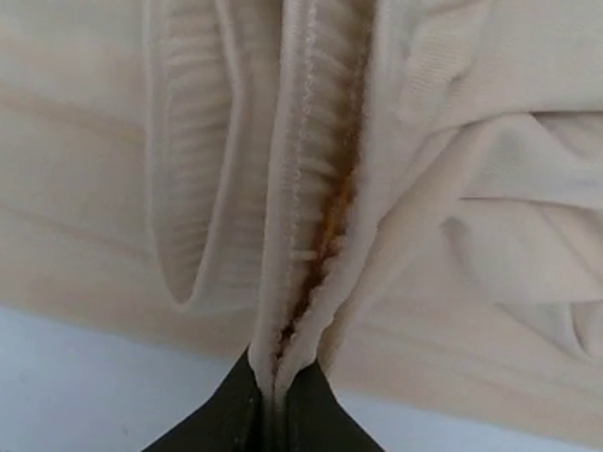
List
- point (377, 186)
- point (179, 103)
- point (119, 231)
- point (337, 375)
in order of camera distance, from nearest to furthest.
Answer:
point (377, 186)
point (179, 103)
point (119, 231)
point (337, 375)

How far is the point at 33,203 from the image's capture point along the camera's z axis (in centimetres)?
19.3

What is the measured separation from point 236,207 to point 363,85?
0.054 meters

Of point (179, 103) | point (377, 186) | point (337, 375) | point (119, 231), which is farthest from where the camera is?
point (337, 375)

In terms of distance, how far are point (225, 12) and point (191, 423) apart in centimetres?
10.9

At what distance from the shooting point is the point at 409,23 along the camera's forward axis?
0.156 metres

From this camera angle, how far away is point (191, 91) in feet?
0.571

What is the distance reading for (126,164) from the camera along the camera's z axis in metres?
0.188

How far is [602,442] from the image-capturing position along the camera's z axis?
239mm

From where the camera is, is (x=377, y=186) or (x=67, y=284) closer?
(x=377, y=186)

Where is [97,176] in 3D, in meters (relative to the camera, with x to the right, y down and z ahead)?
(-0.057, -0.014, 0.189)

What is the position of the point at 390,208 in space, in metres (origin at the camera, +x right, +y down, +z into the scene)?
(0.024, -0.004, 0.179)

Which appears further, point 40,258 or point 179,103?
point 40,258

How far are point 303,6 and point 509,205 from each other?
9.1 cm

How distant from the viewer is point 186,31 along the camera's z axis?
0.170 meters

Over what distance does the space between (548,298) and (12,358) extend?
0.558ft

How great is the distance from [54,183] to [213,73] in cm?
5.7

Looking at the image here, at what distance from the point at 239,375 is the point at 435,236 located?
0.097m

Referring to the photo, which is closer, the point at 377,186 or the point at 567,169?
the point at 377,186

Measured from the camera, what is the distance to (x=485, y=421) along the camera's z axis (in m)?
0.229

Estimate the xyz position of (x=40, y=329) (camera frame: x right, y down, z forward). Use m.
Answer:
(-0.083, 0.033, 0.213)

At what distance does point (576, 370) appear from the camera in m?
0.222

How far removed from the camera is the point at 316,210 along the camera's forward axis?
142 mm
